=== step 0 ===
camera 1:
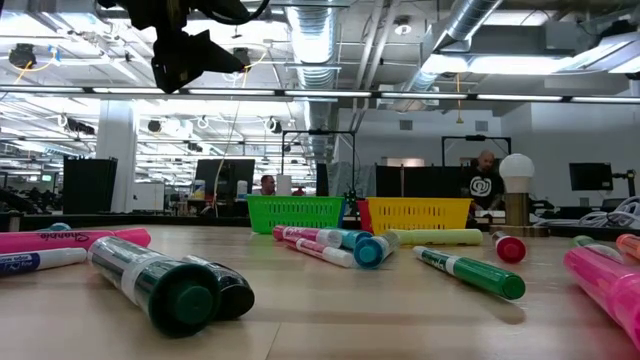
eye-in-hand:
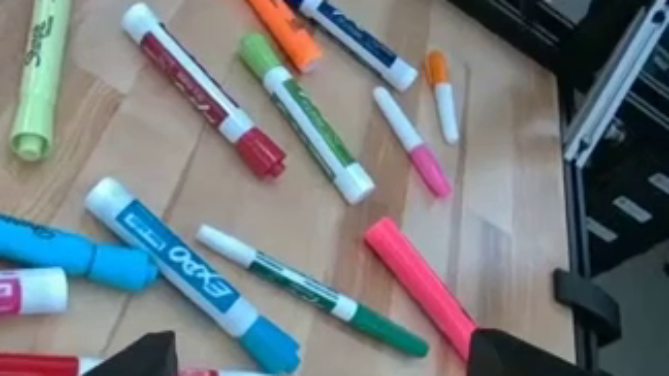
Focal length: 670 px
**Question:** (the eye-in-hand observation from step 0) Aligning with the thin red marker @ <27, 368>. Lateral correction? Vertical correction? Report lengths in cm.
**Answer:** Left: 10.1 cm, then down: 7.3 cm

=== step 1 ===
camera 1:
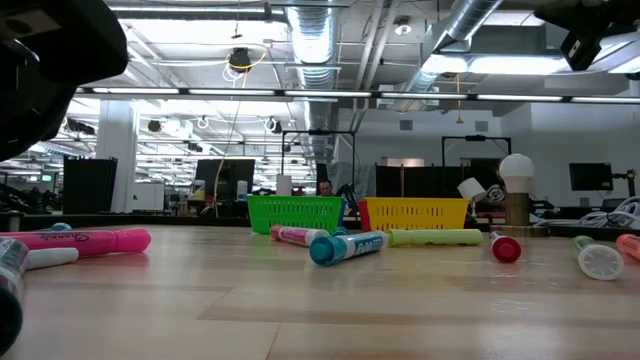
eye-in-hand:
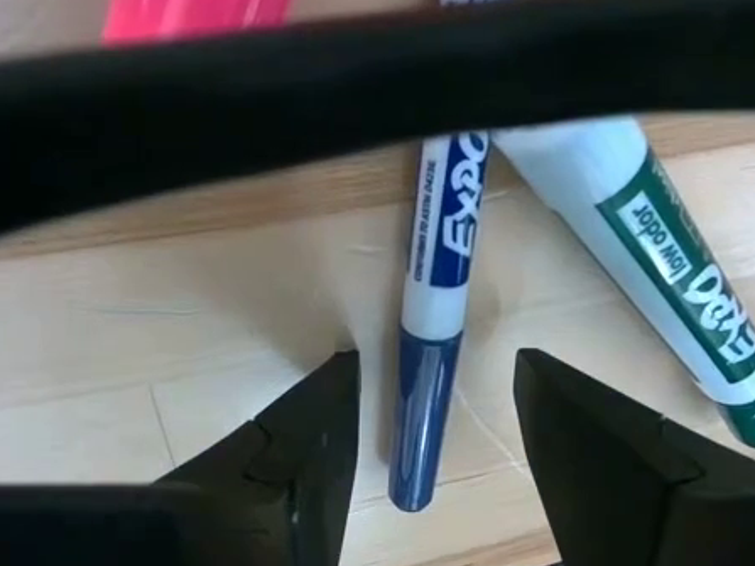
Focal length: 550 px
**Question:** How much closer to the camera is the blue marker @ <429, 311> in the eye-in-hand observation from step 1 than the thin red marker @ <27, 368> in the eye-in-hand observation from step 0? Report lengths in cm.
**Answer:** 16.1 cm

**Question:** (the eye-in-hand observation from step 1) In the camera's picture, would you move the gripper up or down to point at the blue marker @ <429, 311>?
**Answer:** Up

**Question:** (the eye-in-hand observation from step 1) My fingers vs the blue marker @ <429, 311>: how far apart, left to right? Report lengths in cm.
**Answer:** Left: 0.4 cm

